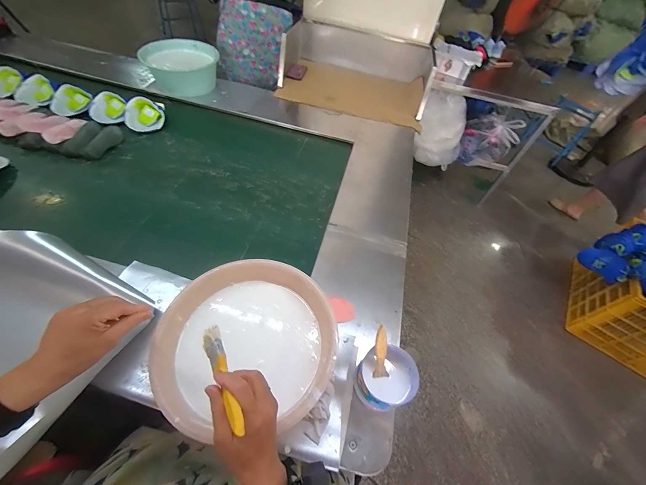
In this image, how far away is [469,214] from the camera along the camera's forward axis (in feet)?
7.01

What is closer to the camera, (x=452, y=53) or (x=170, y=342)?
(x=170, y=342)

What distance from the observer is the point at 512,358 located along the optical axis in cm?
143.4

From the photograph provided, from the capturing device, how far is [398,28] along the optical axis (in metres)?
1.42

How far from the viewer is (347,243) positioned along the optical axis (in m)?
0.80

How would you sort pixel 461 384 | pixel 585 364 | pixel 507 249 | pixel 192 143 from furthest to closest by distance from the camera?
pixel 507 249
pixel 585 364
pixel 461 384
pixel 192 143

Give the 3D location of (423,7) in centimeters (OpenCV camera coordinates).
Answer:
(49.2, -114.6, 132.6)

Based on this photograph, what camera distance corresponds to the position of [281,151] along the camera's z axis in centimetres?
108.4

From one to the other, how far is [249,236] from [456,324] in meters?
1.27

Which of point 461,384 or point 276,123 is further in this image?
point 461,384

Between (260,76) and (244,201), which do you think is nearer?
(244,201)

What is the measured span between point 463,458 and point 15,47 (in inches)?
114.16

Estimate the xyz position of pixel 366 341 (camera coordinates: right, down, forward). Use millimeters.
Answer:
(101, 227, 619)

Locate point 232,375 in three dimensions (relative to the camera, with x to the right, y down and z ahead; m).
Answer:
(-0.114, 0.169, 0.344)

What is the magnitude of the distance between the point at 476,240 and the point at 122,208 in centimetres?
205.4

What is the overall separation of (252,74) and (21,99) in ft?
3.12

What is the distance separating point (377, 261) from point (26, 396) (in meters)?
0.68

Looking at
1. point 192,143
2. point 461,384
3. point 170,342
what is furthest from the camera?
point 461,384

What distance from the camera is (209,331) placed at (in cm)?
40.6

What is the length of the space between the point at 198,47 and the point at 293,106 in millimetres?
518

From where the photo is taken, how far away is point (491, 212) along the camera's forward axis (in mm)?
2242

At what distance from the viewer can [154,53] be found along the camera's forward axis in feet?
3.88

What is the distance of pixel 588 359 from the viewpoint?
4.855 ft
